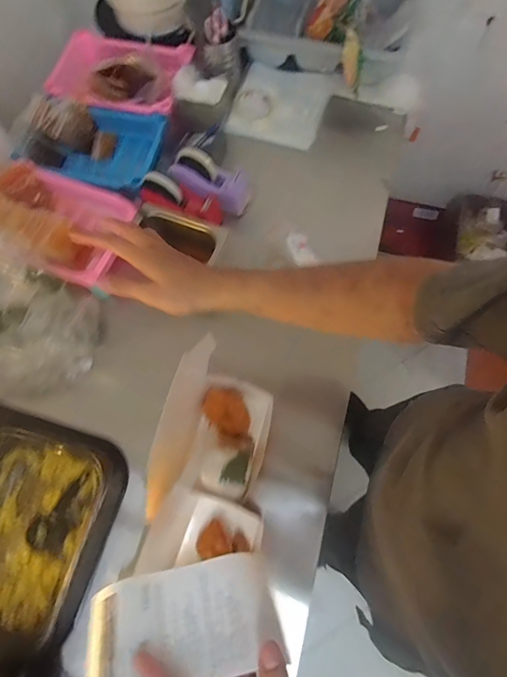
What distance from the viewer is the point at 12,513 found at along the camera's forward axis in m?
0.63

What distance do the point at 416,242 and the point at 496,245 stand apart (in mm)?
431

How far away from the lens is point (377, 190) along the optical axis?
31.65 inches

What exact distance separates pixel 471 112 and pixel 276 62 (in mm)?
639

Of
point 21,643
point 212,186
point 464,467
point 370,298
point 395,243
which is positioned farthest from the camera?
point 395,243

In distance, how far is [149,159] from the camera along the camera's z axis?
2.804ft

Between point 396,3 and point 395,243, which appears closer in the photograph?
point 396,3

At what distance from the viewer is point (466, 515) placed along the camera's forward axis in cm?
30.5

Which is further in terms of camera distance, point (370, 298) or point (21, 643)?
point (21, 643)

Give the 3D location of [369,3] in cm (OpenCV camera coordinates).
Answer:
(27.7, -79.8, 93.6)

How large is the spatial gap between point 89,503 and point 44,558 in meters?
0.10

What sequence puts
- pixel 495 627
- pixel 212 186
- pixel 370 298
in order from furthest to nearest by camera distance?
pixel 212 186 → pixel 370 298 → pixel 495 627

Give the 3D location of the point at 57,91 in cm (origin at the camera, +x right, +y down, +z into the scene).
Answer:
(-42.5, -53.7, 85.3)

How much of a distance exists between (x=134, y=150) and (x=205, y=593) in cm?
86.4

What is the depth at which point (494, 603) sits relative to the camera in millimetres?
252

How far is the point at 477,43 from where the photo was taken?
1.02 m

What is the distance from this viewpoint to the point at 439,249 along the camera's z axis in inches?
65.68

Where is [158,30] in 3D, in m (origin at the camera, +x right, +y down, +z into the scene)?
(-0.233, -0.753, 0.959)

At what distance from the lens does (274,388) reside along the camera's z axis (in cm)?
97.7

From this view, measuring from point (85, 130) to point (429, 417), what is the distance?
35.24 inches

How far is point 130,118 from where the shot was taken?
2.804 feet

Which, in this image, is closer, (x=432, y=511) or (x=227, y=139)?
(x=432, y=511)

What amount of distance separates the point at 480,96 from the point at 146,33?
3.046 ft
